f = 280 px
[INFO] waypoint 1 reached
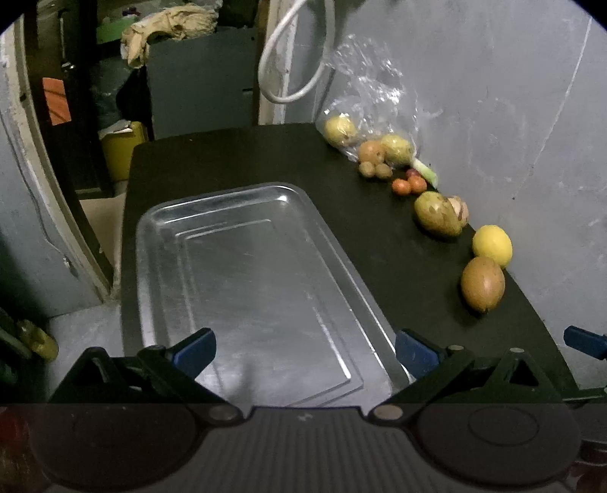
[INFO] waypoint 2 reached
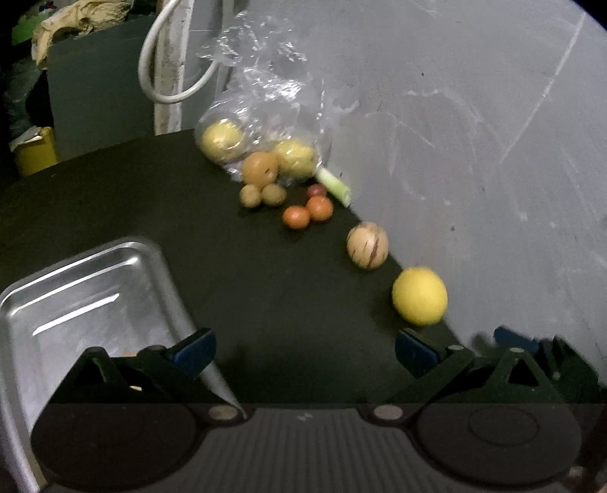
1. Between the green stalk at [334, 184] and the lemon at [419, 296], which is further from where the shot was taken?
green stalk
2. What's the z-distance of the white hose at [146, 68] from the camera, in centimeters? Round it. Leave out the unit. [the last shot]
35
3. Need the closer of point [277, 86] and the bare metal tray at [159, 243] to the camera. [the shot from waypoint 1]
bare metal tray at [159, 243]
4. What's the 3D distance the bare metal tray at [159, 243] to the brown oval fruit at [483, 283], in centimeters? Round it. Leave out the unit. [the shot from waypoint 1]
36
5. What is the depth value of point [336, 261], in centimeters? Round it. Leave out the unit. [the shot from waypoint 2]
31
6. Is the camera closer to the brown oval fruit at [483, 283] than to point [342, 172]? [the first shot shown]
yes
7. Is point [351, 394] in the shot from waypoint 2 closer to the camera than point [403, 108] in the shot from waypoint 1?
yes
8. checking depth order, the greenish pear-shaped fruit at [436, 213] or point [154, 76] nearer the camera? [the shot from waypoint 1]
greenish pear-shaped fruit at [436, 213]
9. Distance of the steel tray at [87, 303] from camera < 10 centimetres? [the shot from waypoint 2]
no
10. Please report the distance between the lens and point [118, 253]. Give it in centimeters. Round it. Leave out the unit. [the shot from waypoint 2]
23
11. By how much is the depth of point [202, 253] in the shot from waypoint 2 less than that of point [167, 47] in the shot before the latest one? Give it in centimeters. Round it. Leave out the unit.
43
